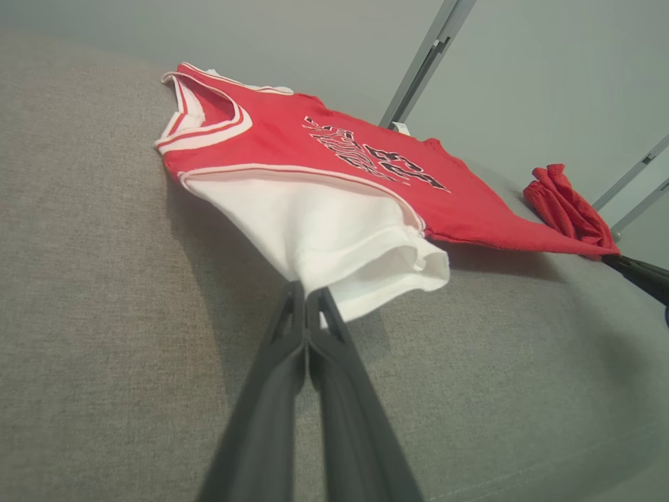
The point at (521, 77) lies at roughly 0.888 m from the camera.
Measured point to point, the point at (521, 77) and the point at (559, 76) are 0.115 m apart.
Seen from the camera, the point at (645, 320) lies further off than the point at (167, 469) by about 0.314 m.
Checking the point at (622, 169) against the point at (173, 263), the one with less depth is the point at (173, 263).
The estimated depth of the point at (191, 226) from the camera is 0.205 m.
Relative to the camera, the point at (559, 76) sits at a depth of 0.915 m.
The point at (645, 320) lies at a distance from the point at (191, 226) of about 0.551 m.
